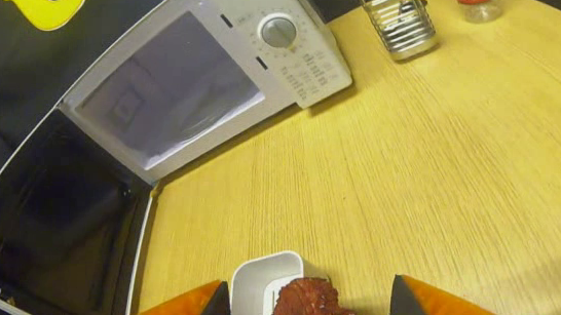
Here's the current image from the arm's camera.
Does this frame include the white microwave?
Yes.
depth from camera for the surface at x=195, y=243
41.0 centimetres.
